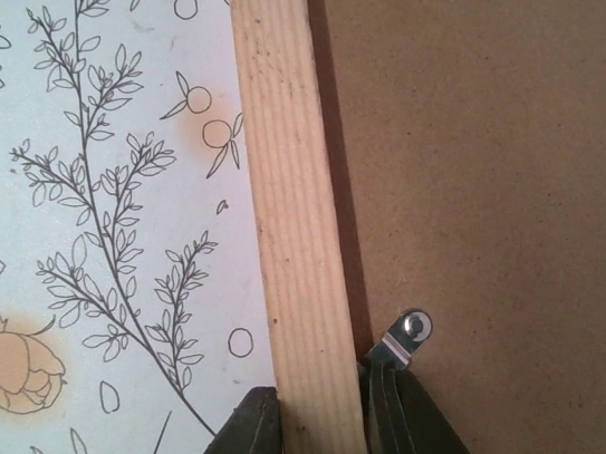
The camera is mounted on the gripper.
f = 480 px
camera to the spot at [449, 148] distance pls 0.109 metres
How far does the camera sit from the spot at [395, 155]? 0.109 metres
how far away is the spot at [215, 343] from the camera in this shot 0.106 metres
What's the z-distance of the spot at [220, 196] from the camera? 0.109 metres
